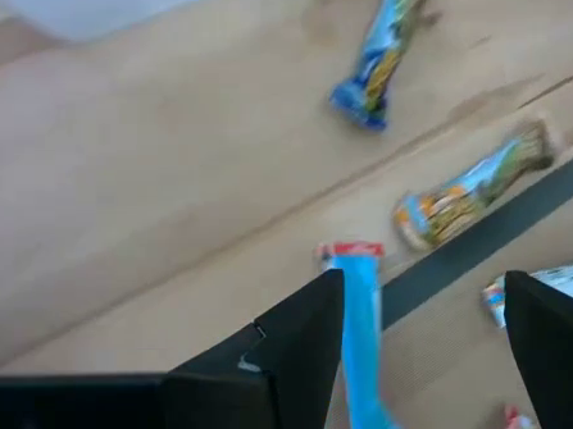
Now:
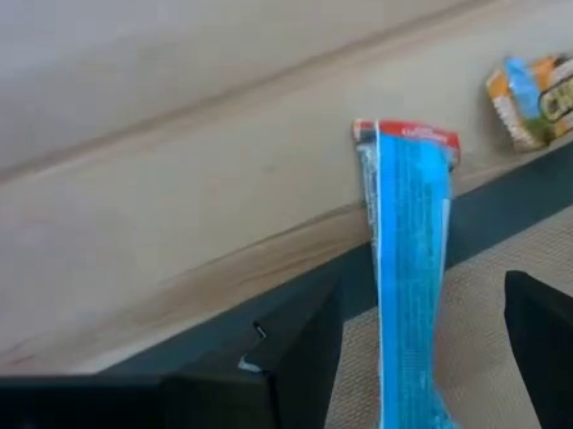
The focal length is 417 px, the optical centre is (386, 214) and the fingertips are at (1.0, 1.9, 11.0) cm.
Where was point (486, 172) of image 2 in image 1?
[401, 265]
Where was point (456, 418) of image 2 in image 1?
[399, 422]
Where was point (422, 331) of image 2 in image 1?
[371, 371]
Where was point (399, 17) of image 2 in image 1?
[339, 178]
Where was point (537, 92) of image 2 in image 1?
[425, 218]
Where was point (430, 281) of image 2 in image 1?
[373, 341]
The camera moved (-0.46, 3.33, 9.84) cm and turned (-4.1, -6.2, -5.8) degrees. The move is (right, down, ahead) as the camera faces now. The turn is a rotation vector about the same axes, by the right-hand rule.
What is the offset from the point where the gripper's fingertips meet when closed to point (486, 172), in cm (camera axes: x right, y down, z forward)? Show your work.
Same point in image 1: (401, 265)
Lens distortion: small
Without the rotation = (401, 265) rotated by (4.1, 6.2, 5.8) degrees = (442, 239)
Shift in y = 239 - 172 = 67 px
Pixels from centre = 239 - 214 = 25 px
Depth = (focal length * move down - pixels from centre * move ahead) / shift = (417 * 3.33 - 25 * 9.84) / 67 = (1388.61 - 246) / 67 = 1142.61 / 67 = 17.1 cm
Right of the camera = (x - centre x) * depth / focal length = (486 - 386) * 17.1 / 417 = 4.1 cm
Down from the camera = (y - centre y) * depth / focal length = (172 - 214) * 17.1 / 417 = -1.7 cm
Offset = (right, down, depth) - fingertips = (4.1, -1.7, 17.1) - (1.0, 1.9, 11.0) = (3.1, -3.6, 6.1) cm
Between the fingers? no
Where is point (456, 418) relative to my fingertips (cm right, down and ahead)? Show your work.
Same point in image 1: (399, 422)
Lens distortion: small, but the point shifts too little to triangulate reliably
Depth ~ 17.2 cm
Right of the camera = (x - centre x) * depth / focal length = (456 - 386) * 17.2 / 417 = 2.9 cm
Down from the camera = (y - centre y) * depth / focal length = (418 - 214) * 17.2 / 417 = 8.4 cm
Offset = (right, down, depth) - fingertips = (2.9, 8.4, 17.2) - (1.0, 1.9, 11.0) = (1.9, 6.5, 6.2) cm
Between the fingers? no
